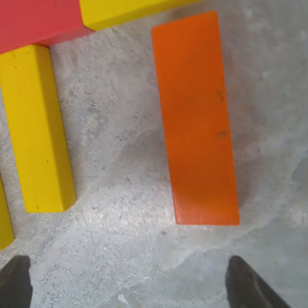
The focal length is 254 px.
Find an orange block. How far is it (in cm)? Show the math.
Position in the image: (196, 117)
Edge pixels: (163, 125), (228, 117)
Apparent size = √((228 − 163)² + (125 − 117)²) = 65 px
Actual size ≈ 2.9 cm
Depth = focal length × actual size ÷ apparent size = 254 × 2.9 ÷ 65 = 11.3 cm
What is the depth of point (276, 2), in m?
0.112
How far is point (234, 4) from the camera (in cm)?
11.8
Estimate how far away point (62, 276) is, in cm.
17.4
